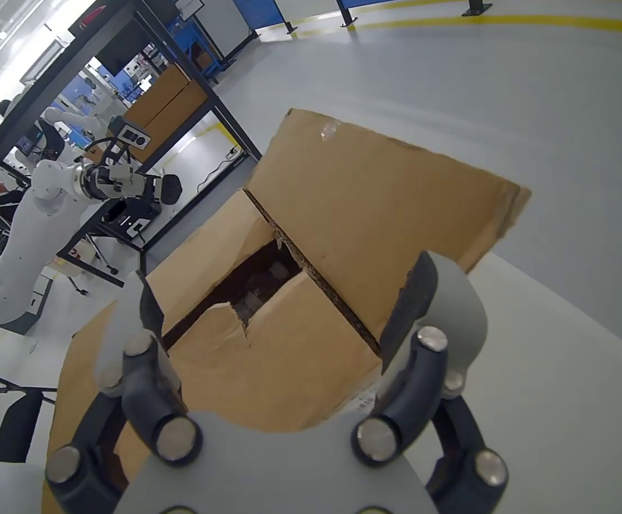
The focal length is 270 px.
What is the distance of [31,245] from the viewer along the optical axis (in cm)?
47.9

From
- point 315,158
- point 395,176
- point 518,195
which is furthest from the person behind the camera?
point 315,158

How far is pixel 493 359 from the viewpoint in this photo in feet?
0.899

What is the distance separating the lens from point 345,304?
0.190m

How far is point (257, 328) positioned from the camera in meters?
0.205

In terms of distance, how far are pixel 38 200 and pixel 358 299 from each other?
0.641 m

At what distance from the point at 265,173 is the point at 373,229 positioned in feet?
0.619

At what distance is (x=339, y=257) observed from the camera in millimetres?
206

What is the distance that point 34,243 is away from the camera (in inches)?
18.90

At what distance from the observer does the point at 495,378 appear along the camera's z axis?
266 mm

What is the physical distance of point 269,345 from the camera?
7.70 inches

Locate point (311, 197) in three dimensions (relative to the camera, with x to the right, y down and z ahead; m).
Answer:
(-0.003, -0.052, 0.248)

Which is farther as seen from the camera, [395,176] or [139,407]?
[395,176]

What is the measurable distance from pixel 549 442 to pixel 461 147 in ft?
3.814

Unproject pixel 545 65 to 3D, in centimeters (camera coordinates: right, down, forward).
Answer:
(103.2, -82.7, 111.3)

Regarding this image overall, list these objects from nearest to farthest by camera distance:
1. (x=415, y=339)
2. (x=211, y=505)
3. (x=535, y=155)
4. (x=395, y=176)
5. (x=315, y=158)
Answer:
(x=211, y=505), (x=415, y=339), (x=395, y=176), (x=315, y=158), (x=535, y=155)

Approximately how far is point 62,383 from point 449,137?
4.700ft

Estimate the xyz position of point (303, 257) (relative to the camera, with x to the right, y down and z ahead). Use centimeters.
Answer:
(-1.0, 0.4, 23.5)

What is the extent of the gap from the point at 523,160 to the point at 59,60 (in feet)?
4.907

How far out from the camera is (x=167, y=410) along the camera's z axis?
0.061m

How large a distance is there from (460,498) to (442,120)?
1.479 m

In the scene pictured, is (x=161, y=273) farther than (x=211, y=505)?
Yes

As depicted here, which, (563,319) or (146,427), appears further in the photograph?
(563,319)
